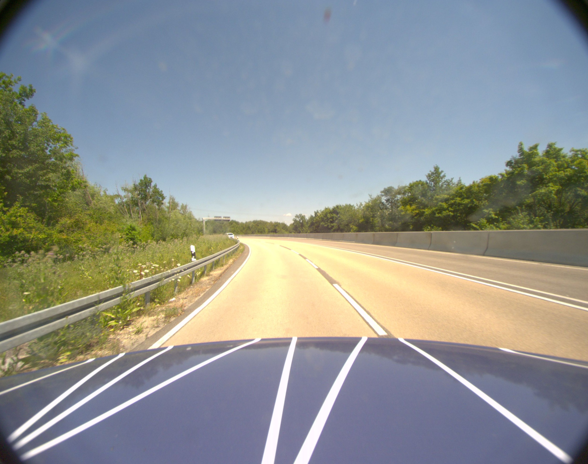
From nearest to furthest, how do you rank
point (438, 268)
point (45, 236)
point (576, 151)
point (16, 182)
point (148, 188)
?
1. point (438, 268)
2. point (45, 236)
3. point (16, 182)
4. point (576, 151)
5. point (148, 188)

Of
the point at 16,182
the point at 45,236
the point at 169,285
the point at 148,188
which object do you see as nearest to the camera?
the point at 169,285

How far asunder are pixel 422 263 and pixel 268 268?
23.2 feet

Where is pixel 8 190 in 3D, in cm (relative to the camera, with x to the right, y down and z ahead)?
(-1439, -218, 1036)

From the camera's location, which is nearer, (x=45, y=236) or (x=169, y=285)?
(x=169, y=285)

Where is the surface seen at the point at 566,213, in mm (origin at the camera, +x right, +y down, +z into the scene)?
(19805, -1529, 15059)

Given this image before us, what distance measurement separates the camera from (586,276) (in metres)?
5.85

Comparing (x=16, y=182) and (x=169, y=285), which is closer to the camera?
(x=169, y=285)

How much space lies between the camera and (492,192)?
1741 cm

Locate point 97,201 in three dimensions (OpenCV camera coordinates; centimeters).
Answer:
(-1950, -318, 2035)

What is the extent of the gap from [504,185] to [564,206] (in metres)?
5.86

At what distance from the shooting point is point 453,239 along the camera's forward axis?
1161 centimetres

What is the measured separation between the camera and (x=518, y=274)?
6342 millimetres

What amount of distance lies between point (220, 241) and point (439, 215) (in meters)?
23.0

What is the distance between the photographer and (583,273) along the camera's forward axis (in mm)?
6212

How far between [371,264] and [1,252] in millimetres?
15539

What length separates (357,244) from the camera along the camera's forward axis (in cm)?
2188

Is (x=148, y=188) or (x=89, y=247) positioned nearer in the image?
(x=89, y=247)

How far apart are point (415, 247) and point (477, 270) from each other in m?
7.39

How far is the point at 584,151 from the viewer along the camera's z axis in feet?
45.7

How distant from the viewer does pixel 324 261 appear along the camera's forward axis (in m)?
11.4

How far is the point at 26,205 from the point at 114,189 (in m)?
28.0

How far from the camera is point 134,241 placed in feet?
61.8
